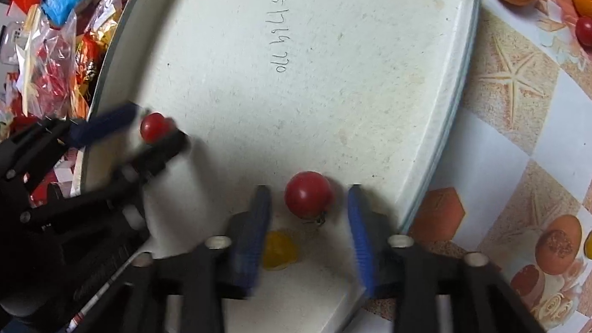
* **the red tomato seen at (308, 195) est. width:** 22 mm
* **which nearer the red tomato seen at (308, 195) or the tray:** The red tomato
